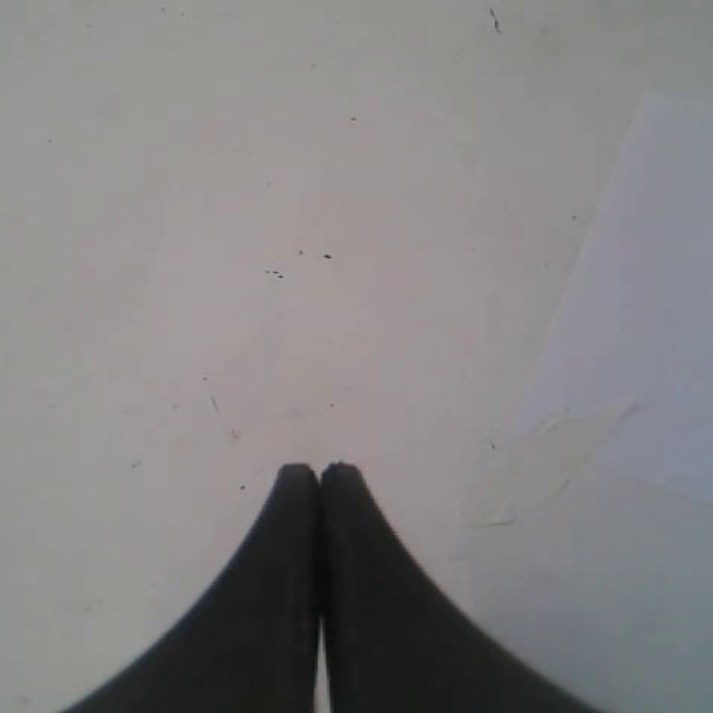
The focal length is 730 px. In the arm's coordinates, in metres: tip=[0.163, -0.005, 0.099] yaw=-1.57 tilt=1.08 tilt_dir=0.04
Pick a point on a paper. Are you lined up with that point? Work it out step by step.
Paper: pixel (669, 326)
Where the gripper would land if lowered straight down: (344, 705)
Offset right in the image ≈ 0.126 m
Offset up in the image ≈ 0.126 m
Image right, in the arm's axes = (cos(yaw), sin(yaw)) = (cos(-1.57), sin(-1.57)) = (0.001, -1.000)
Image up, in the arm's axes = (-sin(yaw), cos(yaw)) = (1.000, 0.001)
Move = offset right * image right + offset up * image up = 0.126 * (0.001, -1.000) + 0.126 * (1.000, 0.001) = (0.126, -0.126) m
New position = tip + move = (0.163, -0.005) + (0.126, -0.126) = (0.289, -0.131) m
Distance to move = sqrt(0.126^2 + (-0.126)^2) = 0.178 m
Lined up (within 0.02 m)? 0.178 >= 0.02, so no
